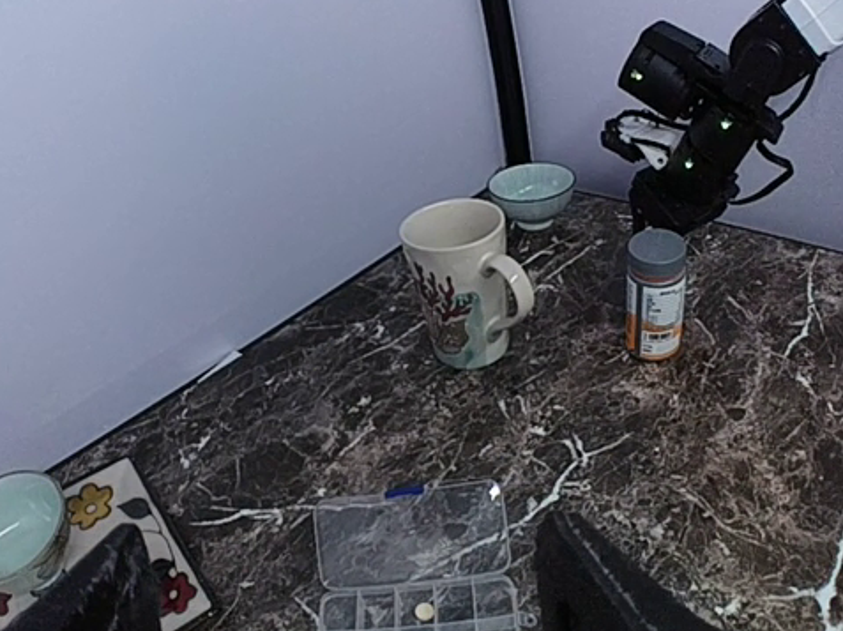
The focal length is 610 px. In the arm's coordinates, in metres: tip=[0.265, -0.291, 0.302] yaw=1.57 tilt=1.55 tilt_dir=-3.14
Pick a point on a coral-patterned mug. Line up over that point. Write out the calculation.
Coral-patterned mug: at (460, 264)
Spot straight below the gripper: below the image
Gap right in the image ≈ 0.061 m
Gap up in the image ≈ 0.367 m
Image right, in the arm's axes = (cos(yaw), sin(yaw)) = (cos(1.57), sin(1.57)) = (0.001, 1.000)
Image up, in the arm's axes = (-sin(yaw), cos(yaw)) = (-1.000, 0.001)
Move = gap right × image right + gap up × image up = 0.061 × (0.001, 1.000) + 0.367 × (-1.000, 0.001) = (-0.367, 0.061) m
New position = tip + move = (0.265, -0.291) + (-0.367, 0.061) = (-0.102, -0.230) m
Distance to move = √((-0.367)² + 0.061²) = 0.372 m
Already lined up (within 0.02 m)? 0.372 ≥ 0.02, so no
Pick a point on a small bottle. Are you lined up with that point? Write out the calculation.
Small bottle: at (656, 251)
Spot straight below the gripper: below the image
Gap right in the image ≈ 0.223 m
Gap up in the image ≈ 0.339 m
Image right, in the arm's axes = (cos(yaw), sin(yaw)) = (cos(1.57), sin(1.57)) = (0.001, 1.000)
Image up, in the arm's axes = (-sin(yaw), cos(yaw)) = (-1.000, 0.001)
Move = gap right × image right + gap up × image up = 0.223 × (0.001, 1.000) + 0.339 × (-1.000, 0.001) = (-0.339, 0.223) m
New position = tip + move = (0.265, -0.291) + (-0.339, 0.223) = (-0.074, -0.068) m
Distance to move = √((-0.339)² + 0.223²) = 0.406 m
Lined up (within 0.02 m)? 0.406 ≥ 0.02, so no
